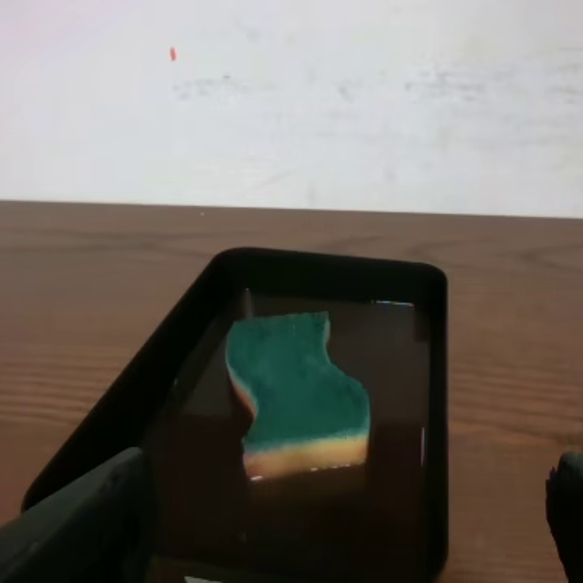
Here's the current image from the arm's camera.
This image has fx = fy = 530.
Q: Along the approach direction, how far must the gripper still advance to reach the green scouring sponge?
A: ~17.2 cm
Q: Is the target, the green scouring sponge, left or right of where the fingers are?
A: Left
Q: How distant is the small rectangular black tray at 337,527 from the gripper fingertips?
A: ~19.0 cm
